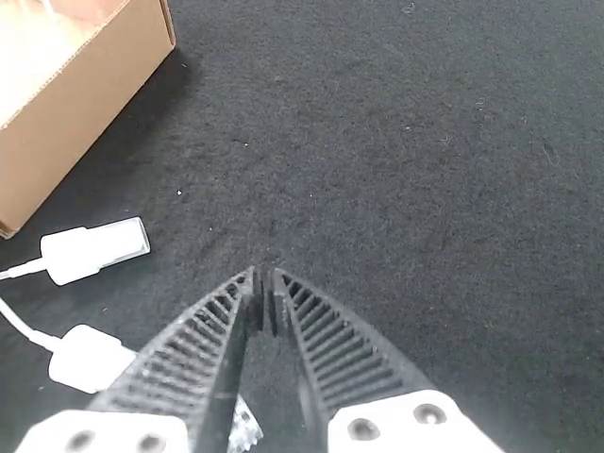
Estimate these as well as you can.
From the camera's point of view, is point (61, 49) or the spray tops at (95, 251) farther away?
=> Point (61, 49) is further away.
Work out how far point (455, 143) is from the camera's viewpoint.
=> I'd estimate 279 millimetres.
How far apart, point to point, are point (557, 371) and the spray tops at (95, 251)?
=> Around 252 millimetres.
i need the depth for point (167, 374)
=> About 93 millimetres.
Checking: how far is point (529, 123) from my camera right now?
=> Point (529, 123) sits about 289 millimetres away.
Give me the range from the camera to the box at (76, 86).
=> The box at (76, 86) sits about 258 millimetres away.
